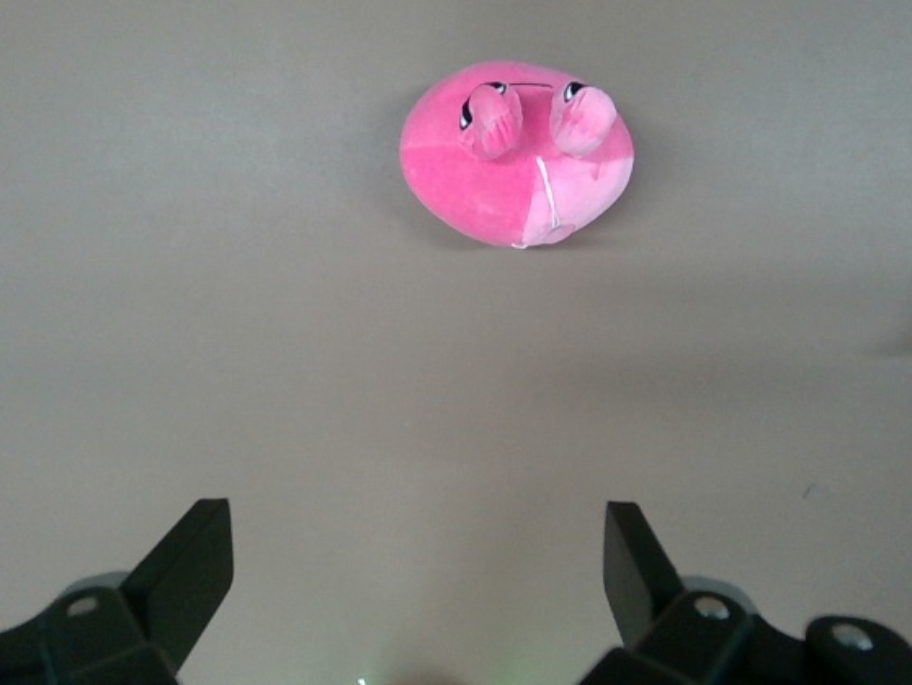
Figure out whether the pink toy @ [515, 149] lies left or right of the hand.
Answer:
Right.
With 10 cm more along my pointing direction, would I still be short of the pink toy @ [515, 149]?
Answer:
Yes.
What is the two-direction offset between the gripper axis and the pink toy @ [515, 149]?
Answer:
Right: 5.2 cm / up: 14.5 cm.
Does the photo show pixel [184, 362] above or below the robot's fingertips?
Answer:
Above.
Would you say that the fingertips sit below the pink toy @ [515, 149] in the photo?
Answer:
Yes.
